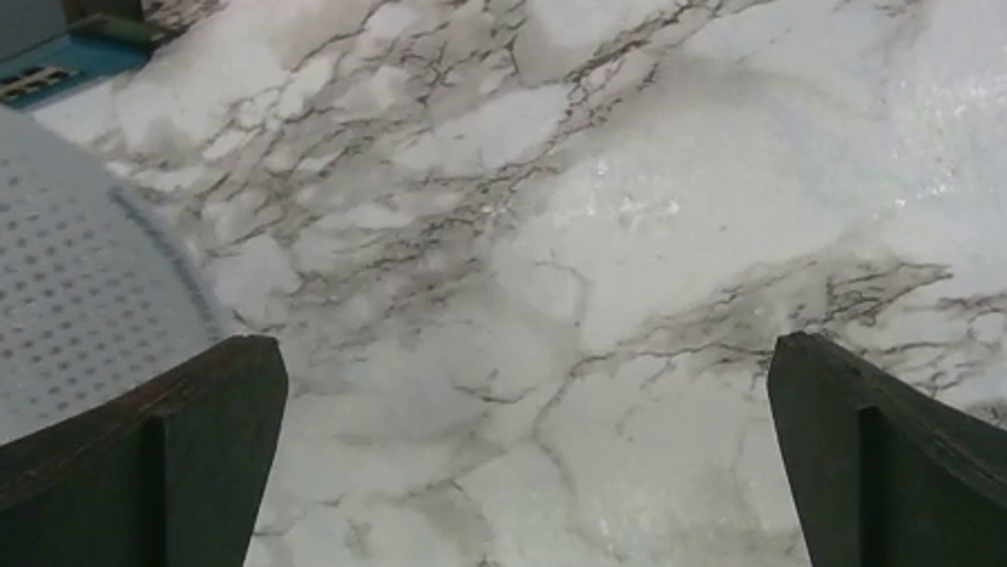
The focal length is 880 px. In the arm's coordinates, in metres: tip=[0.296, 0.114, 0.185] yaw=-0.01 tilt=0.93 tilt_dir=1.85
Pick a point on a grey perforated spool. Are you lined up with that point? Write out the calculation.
Grey perforated spool: pixel (14, 293)
Going straight down, the gripper lands at: (717, 298)
Gap right in the picture ≈ -0.131 m
Gap up in the picture ≈ 0.011 m
Picture right, in the arm's axes = (cos(yaw), sin(yaw)) = (cos(-0.01), sin(-0.01)) = (1.000, -0.010)
Picture up, in the arm's axes = (-sin(yaw), cos(yaw)) = (0.010, 1.000)
Move = gap right × picture right + gap up × picture up = -0.131 × (1.000, -0.010) + 0.011 × (0.010, 1.000) = (-0.131, 0.012) m
Goal = tip + move = (0.296, 0.114) + (-0.131, 0.012) = (0.165, 0.126) m
Distance to move = √((-0.131)² + 0.012²) = 0.132 m
Lined up (within 0.02 m)? 0.132 ≥ 0.02, so no
